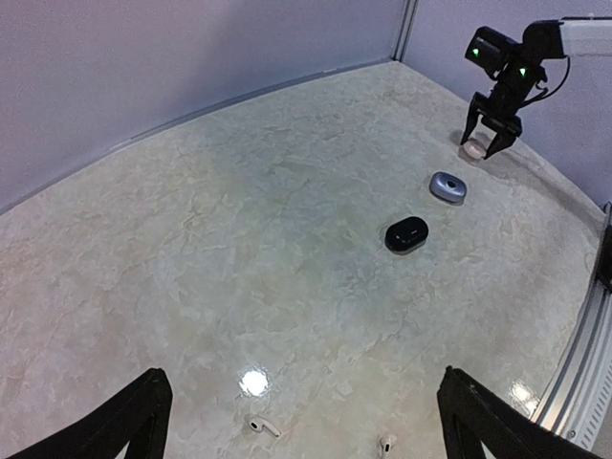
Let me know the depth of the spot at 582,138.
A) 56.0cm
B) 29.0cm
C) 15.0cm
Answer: A
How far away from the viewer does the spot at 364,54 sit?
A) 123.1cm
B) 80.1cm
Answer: B
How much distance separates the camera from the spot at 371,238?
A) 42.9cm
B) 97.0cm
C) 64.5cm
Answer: A
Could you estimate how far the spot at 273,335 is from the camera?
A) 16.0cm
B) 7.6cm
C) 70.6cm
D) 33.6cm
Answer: D
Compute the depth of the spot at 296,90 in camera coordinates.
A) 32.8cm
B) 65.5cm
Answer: B
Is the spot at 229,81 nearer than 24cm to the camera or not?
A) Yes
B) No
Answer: B
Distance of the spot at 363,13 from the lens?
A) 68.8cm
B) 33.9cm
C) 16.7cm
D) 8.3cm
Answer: A
